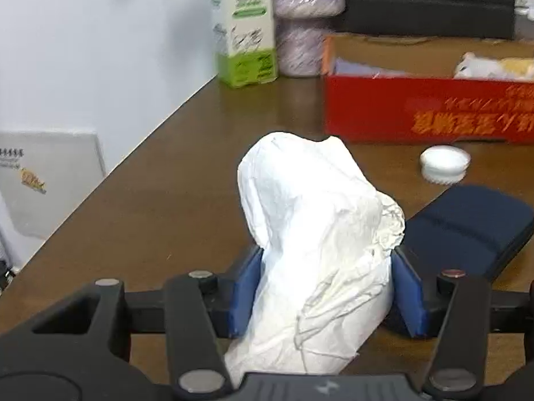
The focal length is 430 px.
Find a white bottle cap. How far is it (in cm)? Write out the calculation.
Pixel: (444, 165)
Edge pixels: (420, 165), (468, 165)
Size in pixels = 468 - 420 = 48 px
Physical size ~ 4.1 cm
Depth = focal length * physical size / size in pixels = 430 * 4.1 / 48 = 36.7 cm
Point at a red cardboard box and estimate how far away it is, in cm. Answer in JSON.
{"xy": [428, 105], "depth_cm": 40.5}
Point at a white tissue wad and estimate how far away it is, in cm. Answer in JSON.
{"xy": [325, 230], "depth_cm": 13.8}
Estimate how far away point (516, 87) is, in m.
0.39
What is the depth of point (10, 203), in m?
0.99
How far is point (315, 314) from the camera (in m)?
0.12
